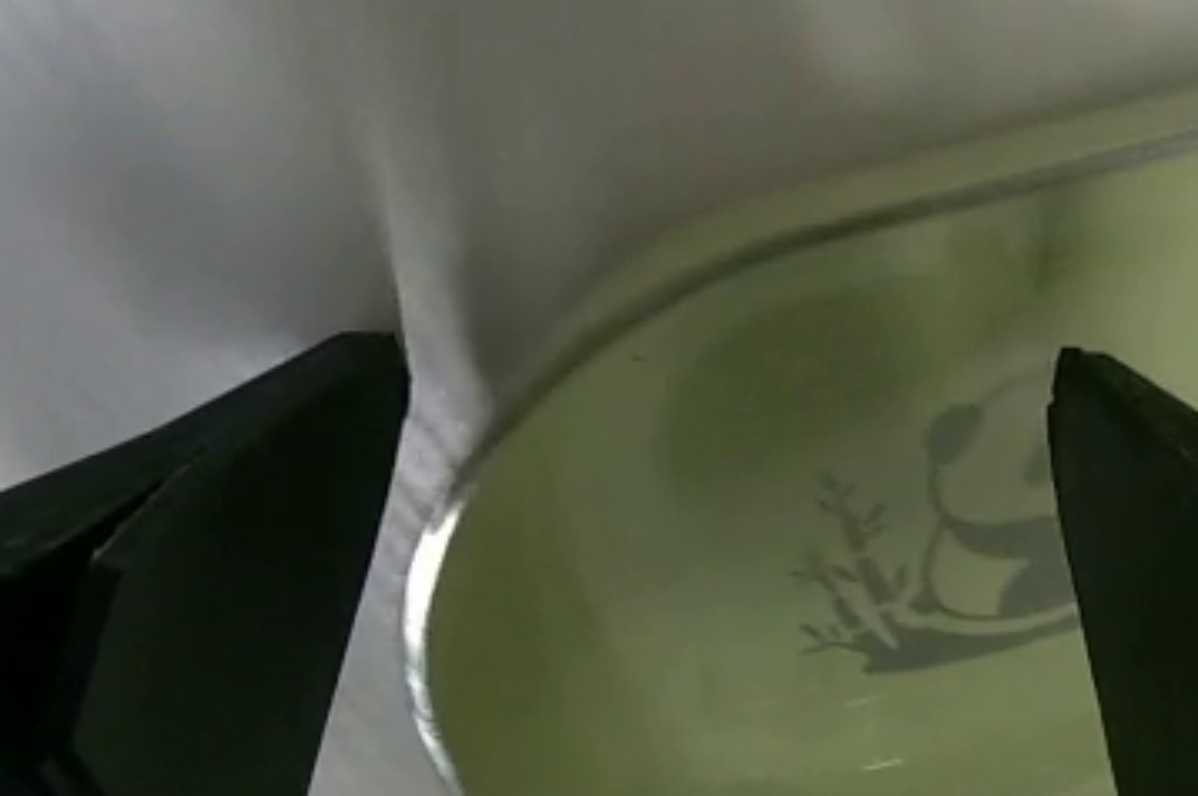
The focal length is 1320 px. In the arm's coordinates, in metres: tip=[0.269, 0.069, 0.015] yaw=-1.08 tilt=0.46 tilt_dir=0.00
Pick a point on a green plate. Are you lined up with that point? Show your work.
Green plate: pixel (747, 663)
Spot straight below the gripper: (706, 353)
Offset right in the picture ≈ 0.004 m
Offset up in the picture ≈ -0.051 m
Picture right, in the arm's axes = (cos(yaw), sin(yaw)) = (cos(-1.08), sin(-1.08)) = (0.471, -0.882)
Picture up, in the arm's axes = (-sin(yaw), cos(yaw)) = (0.882, 0.471)
Move = offset right × picture right + offset up × picture up = 0.004 × (0.471, -0.882) + (-0.051) × (0.882, 0.471) = (-0.043, -0.028) m
Goal = tip + move = (0.269, 0.069) + (-0.043, -0.028) = (0.226, 0.041) m
Distance to move = √((-0.043)² + (-0.028)²) = 0.051 m
Lined up (within 0.02 m)? 0.051 ≥ 0.02, so no
